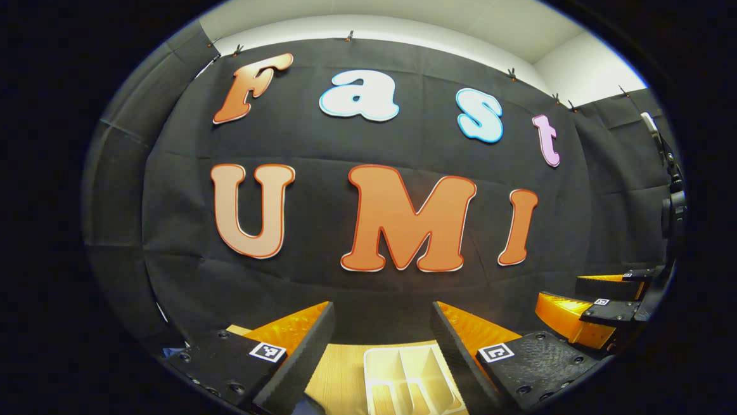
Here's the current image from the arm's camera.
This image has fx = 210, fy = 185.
[request] Please report the distance between the lens and the point at (440, 299).
[reply] 0.565 m
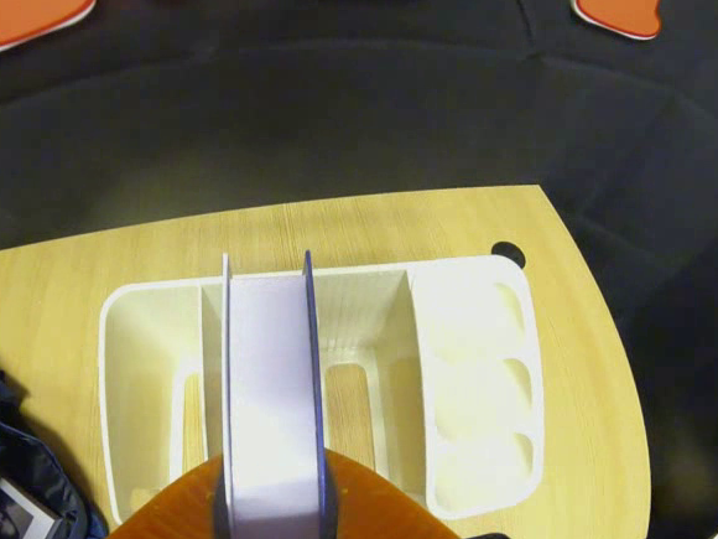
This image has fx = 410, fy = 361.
[request] Please report the distance between the lens and the point at (537, 397).
[reply] 0.286 m
